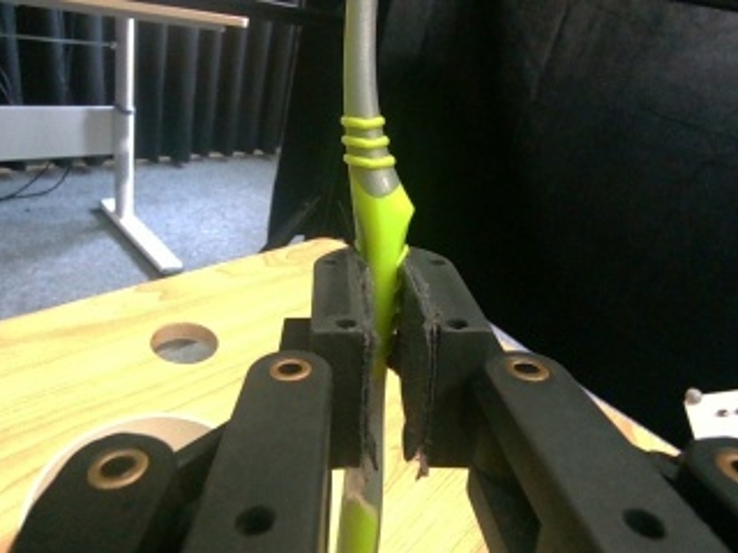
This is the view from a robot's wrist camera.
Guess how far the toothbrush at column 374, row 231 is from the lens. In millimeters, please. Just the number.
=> 100
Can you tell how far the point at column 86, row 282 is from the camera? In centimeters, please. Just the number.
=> 134.8
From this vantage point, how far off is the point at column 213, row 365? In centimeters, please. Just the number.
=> 35.9
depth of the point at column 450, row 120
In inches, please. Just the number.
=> 50.1
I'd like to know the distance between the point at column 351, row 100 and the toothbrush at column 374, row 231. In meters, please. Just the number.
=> 0.026
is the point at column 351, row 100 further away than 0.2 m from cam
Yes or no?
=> no
